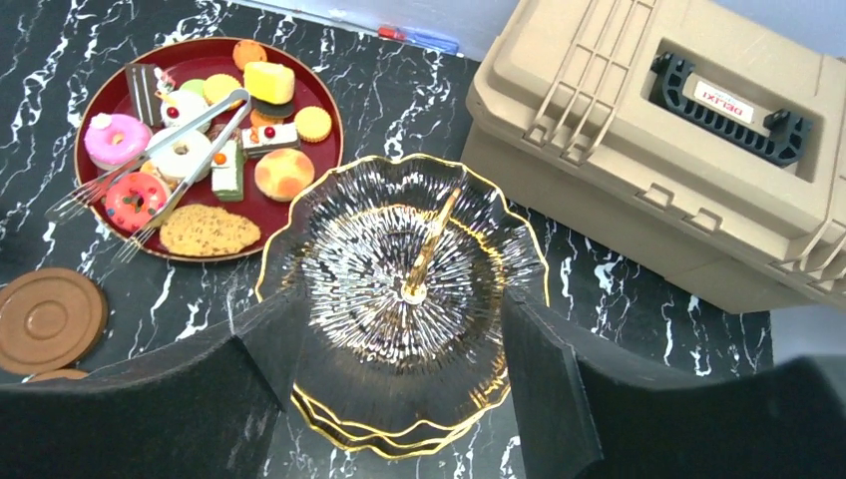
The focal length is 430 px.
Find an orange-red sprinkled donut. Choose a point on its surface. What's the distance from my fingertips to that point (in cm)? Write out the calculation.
Where the fingertips would meet: pixel (400, 295), depth: about 14.9 cm
Orange-red sprinkled donut: pixel (139, 194), depth: about 47.2 cm
Forward = object depth - fingertip depth = 47.2 - 14.9 = 32.3 cm
Right of the fingertips: about -30.6 cm
Down from the fingertips: about -7.2 cm
Straight-line distance = sqrt(forward^2 + right^2 + down^2) = sqrt(32.3^2 + (-30.6)^2 + (-7.2)^2) = 45.1 cm
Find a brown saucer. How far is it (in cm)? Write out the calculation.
Position in the image: (54, 309)
Edge pixels: (53, 268), (53, 369)
Size in the image = 369 - 268 = 101 px
Real size: about 10.5 cm
Depth = focal length * real size / size in the image = 430 * 10.5 / 101 = 44.7 cm
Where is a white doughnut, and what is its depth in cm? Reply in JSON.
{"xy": [178, 160], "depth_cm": 48.3}
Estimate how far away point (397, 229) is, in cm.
26.4
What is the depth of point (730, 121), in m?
0.384
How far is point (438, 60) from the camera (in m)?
0.626
